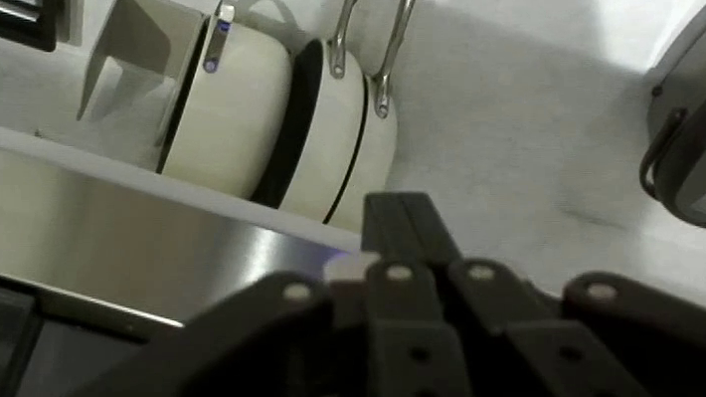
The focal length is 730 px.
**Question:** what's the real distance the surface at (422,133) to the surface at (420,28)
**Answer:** 23.3 cm

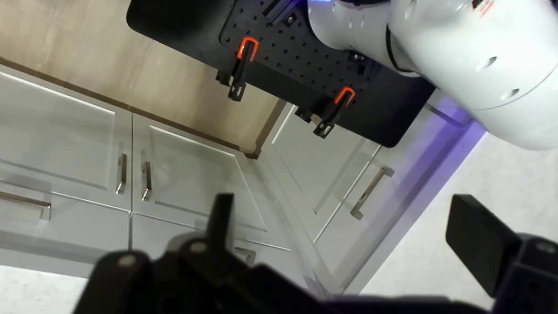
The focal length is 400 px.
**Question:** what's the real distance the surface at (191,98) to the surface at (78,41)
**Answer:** 42.3 cm

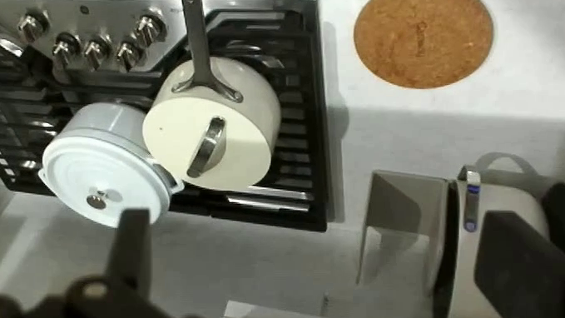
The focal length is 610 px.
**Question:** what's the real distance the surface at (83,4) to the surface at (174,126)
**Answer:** 26.3 cm

